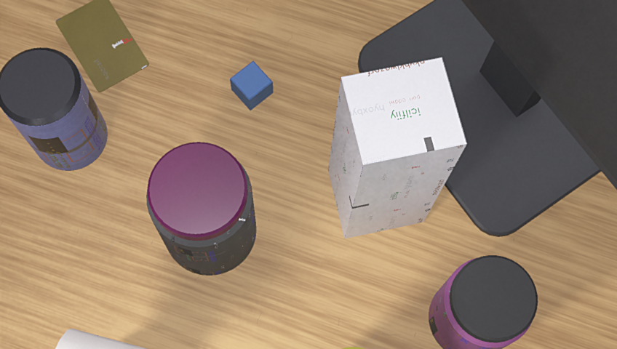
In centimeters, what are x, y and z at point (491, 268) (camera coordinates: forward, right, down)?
(70.0, 13.8, 7.1)

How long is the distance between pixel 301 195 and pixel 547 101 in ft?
0.744

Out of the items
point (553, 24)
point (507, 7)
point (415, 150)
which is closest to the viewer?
point (415, 150)

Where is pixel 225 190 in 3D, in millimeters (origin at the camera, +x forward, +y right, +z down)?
(688, -61, 12)

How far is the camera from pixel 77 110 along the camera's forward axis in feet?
2.406

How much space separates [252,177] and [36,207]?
0.191 metres

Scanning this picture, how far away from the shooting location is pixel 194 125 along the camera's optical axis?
0.845m

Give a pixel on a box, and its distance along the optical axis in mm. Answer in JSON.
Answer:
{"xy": [393, 145], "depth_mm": 621}

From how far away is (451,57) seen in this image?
86.0cm

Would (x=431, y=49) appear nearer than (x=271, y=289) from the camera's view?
No

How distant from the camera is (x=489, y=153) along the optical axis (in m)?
0.833

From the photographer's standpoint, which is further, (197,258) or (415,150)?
(197,258)

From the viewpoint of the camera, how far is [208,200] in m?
0.686

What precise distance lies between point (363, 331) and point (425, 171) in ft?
0.622

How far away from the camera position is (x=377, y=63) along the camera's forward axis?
0.857 metres

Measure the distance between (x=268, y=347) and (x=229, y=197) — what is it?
165mm

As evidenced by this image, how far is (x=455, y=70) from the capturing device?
856mm

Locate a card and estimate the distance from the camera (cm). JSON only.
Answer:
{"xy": [102, 43], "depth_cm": 86.6}

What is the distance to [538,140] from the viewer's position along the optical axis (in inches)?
32.97
